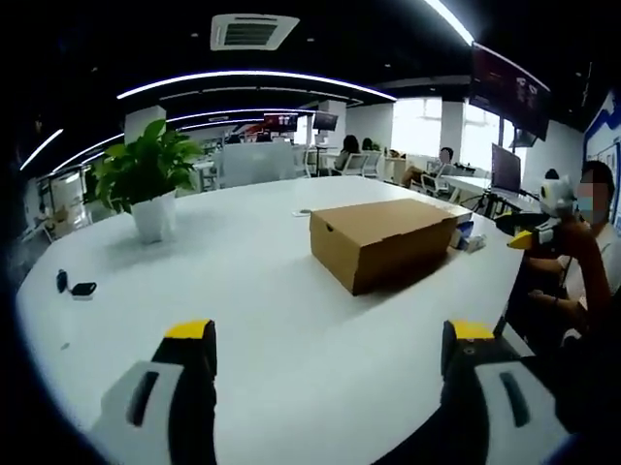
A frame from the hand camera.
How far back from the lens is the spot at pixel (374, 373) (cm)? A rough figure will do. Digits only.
19
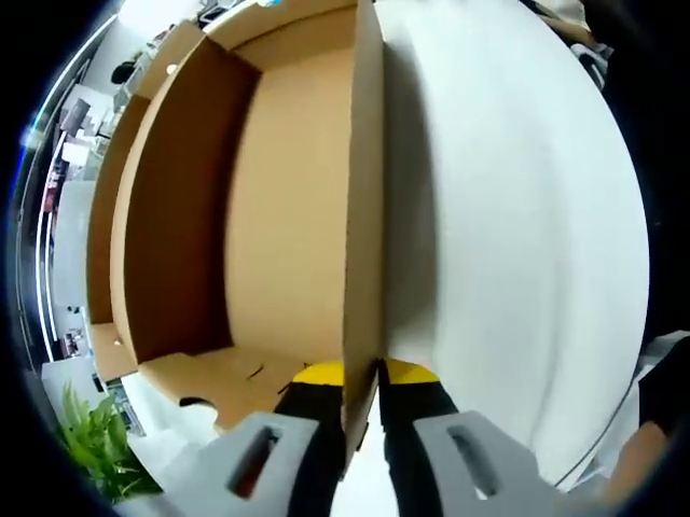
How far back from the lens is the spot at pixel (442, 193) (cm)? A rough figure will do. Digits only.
13
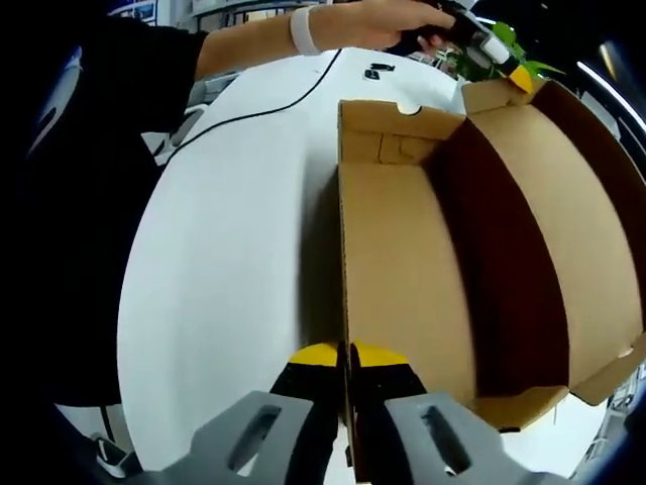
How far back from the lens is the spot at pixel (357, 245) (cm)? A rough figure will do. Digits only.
20
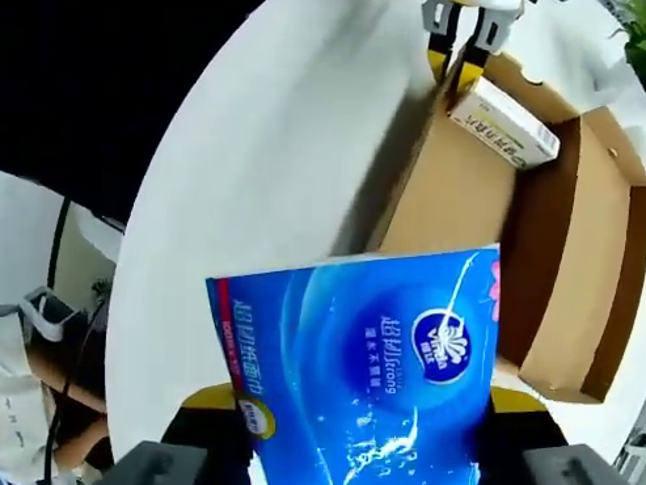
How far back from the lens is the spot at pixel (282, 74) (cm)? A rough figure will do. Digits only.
28
